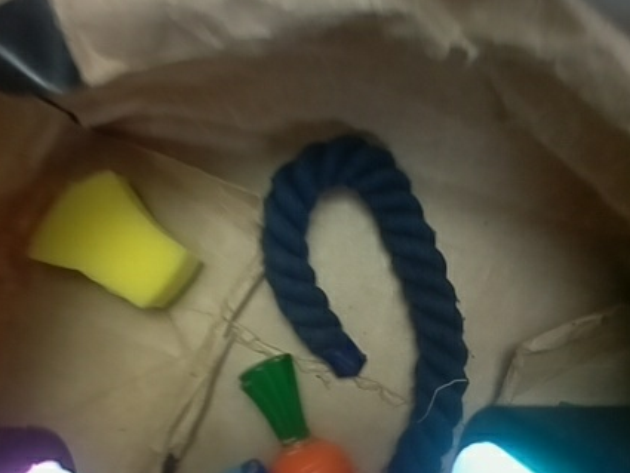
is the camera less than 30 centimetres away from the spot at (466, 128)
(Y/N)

Y.

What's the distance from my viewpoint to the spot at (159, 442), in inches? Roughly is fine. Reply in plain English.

Relative to the camera, the spot at (159, 442) sits at a depth of 7 inches.

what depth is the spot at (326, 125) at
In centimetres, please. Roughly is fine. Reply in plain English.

The spot at (326, 125) has a depth from the camera of 19 centimetres.

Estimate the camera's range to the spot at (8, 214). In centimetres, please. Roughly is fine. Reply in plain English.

Looking through the camera, the spot at (8, 214) is about 18 centimetres away.

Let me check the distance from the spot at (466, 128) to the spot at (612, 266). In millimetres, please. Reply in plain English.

The distance of the spot at (466, 128) from the spot at (612, 266) is about 74 millimetres.

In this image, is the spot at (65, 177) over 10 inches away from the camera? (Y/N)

N.

